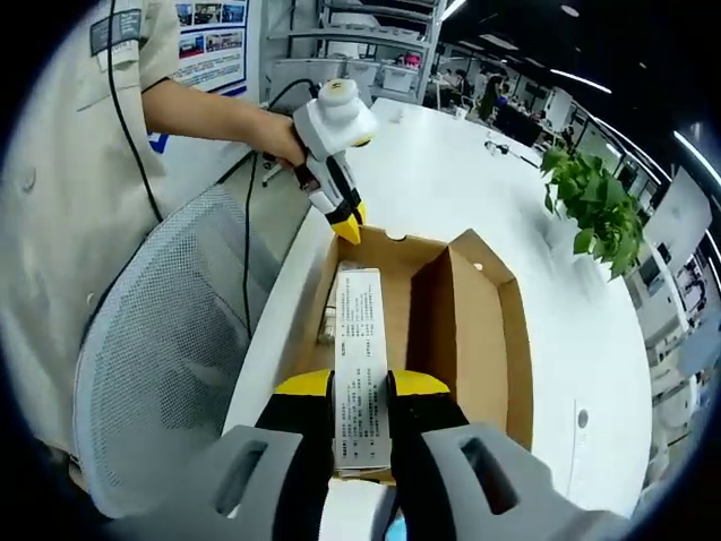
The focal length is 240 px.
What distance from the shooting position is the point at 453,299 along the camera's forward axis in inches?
10.37

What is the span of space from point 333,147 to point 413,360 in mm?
276

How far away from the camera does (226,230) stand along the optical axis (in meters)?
0.275

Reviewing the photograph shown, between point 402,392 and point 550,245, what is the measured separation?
26.29 inches

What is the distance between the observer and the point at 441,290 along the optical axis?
29.7 cm

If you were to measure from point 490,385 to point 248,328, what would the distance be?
13.50 inches

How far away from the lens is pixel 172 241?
20.7 cm

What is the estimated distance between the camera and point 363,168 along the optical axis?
0.587m

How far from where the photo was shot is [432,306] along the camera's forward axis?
1.010 feet

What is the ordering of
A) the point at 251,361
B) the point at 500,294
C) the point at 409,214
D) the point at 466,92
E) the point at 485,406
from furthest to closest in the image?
the point at 466,92
the point at 409,214
the point at 500,294
the point at 251,361
the point at 485,406

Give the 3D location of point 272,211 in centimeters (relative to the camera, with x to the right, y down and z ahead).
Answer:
(-63.2, -42.4, 158.9)

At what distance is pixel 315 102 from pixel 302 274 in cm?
24.7

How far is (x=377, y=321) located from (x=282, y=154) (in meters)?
0.213

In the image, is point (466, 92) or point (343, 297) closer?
point (343, 297)

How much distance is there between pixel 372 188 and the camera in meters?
0.530

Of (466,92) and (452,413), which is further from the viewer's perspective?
(466,92)

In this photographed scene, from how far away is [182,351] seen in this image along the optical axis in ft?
0.727

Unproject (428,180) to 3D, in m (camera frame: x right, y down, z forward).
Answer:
(0.183, -0.242, 0.592)

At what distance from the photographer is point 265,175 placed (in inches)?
68.74

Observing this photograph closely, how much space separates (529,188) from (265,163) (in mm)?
2096

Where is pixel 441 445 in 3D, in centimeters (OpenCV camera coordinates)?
(2.2, 4.8, 4.9)

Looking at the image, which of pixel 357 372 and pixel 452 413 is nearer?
pixel 452 413

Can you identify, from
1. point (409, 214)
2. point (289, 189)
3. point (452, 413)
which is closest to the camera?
point (452, 413)
